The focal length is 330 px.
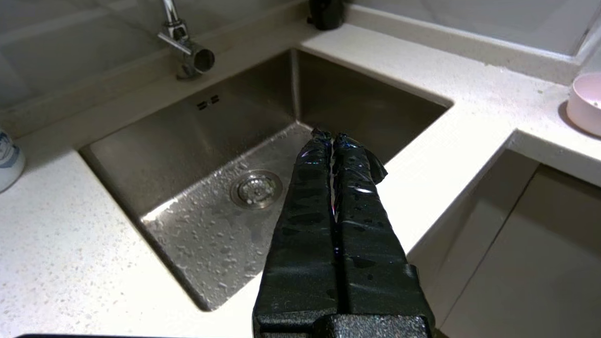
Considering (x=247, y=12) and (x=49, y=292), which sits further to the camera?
(x=247, y=12)

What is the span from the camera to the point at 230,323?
0.309 m

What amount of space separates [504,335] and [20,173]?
1061 mm

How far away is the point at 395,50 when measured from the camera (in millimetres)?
730

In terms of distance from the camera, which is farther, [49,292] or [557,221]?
[557,221]

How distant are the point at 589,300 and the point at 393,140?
0.452 m

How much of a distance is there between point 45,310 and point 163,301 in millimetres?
125

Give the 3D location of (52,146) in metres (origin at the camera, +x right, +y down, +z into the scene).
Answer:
(-0.417, -0.038, 0.550)

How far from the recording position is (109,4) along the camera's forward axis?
1.941ft

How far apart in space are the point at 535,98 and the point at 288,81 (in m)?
0.513

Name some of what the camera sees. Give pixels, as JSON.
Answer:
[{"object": "bowl", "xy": [596, 104]}]

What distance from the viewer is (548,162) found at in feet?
1.659

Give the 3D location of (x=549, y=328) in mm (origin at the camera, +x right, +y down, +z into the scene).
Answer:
(526, 338, 696)

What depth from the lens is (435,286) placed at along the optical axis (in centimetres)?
89.6

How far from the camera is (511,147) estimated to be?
0.538m

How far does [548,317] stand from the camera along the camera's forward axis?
68.2 cm

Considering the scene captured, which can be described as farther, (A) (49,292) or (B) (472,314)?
(B) (472,314)

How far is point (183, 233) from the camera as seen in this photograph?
2.186 ft
